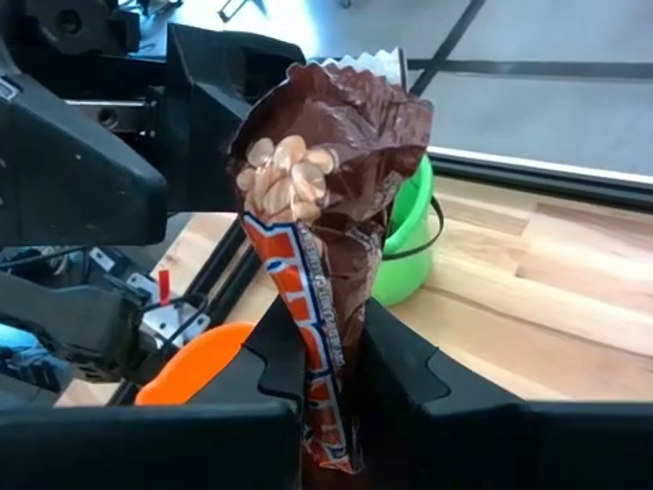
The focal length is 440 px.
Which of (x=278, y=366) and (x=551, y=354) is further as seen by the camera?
(x=551, y=354)

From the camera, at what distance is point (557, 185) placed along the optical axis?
45.1 centimetres

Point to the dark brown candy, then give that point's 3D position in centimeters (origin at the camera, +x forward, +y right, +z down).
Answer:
(332, 203), at (7.2, 0.1, -0.7)

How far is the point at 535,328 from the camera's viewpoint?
40.1 centimetres

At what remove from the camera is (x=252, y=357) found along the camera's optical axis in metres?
0.072

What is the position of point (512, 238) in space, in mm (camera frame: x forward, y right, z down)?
(456, 185, -6)

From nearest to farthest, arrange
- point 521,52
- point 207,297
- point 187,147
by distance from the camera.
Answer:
point 187,147, point 207,297, point 521,52

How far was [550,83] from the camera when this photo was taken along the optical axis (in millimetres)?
1660

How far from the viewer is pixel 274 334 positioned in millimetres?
80

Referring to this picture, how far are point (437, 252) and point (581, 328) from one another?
150 millimetres

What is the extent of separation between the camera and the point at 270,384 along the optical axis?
2.49 inches

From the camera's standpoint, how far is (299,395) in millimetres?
62

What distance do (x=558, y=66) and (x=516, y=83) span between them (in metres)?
0.153

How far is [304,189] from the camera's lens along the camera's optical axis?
0.070 metres

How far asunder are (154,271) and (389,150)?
25.59 inches

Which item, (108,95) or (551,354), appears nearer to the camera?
(108,95)

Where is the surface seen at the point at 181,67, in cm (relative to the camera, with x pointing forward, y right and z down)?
(12.3, -4.1, -5.1)

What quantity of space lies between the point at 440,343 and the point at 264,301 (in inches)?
8.70
